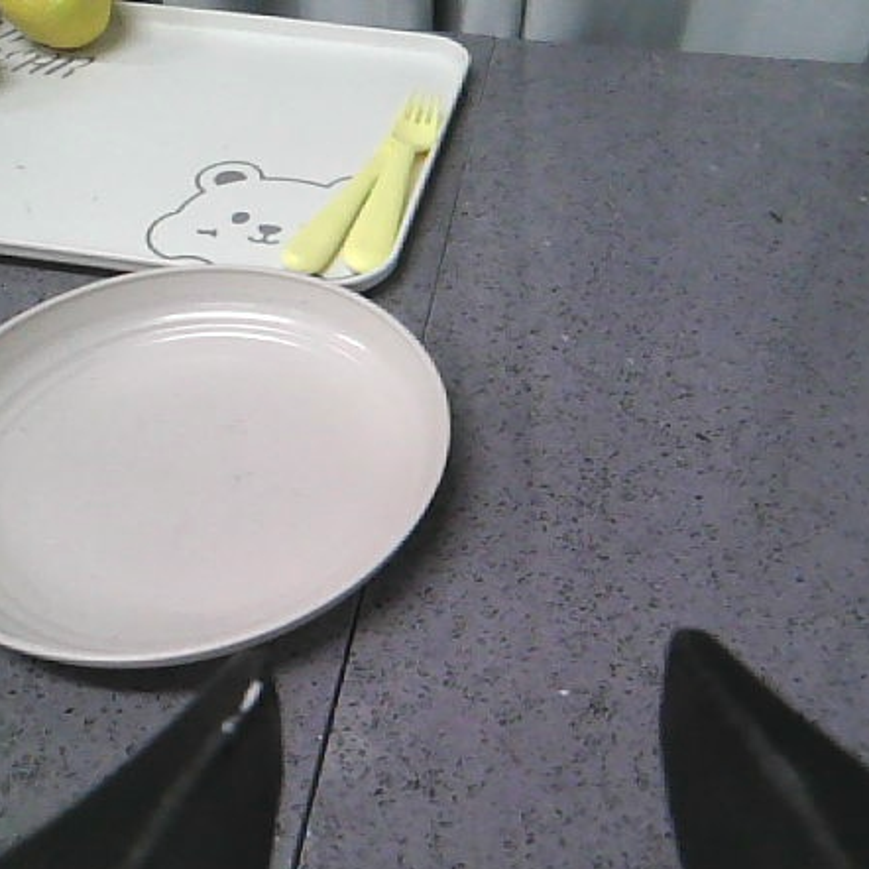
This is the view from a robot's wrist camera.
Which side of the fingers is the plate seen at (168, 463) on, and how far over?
Left 4.6in
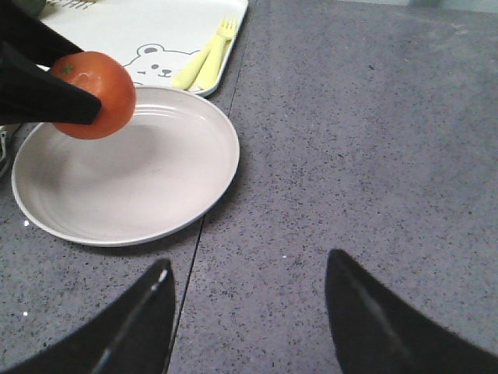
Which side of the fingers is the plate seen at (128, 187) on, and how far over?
Left 4.4in
